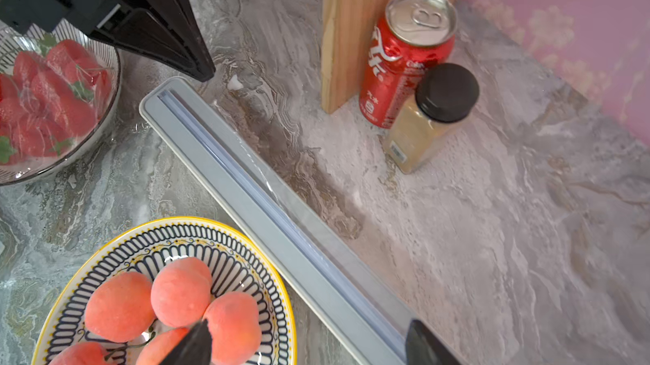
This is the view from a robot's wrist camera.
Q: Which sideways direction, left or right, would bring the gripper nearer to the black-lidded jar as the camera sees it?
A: right
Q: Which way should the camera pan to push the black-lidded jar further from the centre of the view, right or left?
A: left
